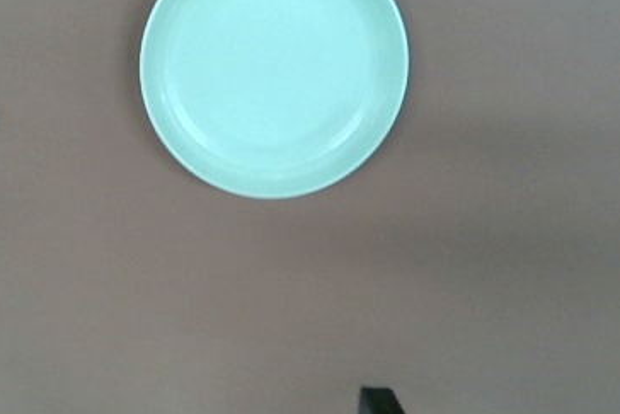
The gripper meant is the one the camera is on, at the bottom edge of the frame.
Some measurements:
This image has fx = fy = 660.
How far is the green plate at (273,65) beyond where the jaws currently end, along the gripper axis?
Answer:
14.0 in or so.
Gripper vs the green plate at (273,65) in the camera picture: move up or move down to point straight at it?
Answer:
Up, in the image.
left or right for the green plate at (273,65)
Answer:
From what I can see, right.
